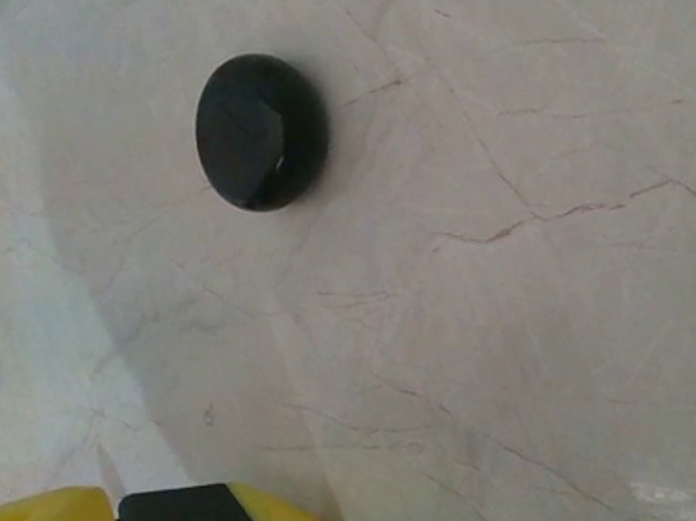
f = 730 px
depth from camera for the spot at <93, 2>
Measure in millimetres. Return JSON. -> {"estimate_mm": 313}
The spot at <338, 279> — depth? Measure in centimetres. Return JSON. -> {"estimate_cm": 23.5}
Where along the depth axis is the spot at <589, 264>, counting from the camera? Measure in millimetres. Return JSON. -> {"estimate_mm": 174}
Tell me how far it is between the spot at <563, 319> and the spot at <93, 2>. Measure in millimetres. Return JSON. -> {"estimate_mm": 242}
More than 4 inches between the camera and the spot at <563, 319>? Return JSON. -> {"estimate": true}
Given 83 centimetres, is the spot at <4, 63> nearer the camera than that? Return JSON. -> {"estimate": true}
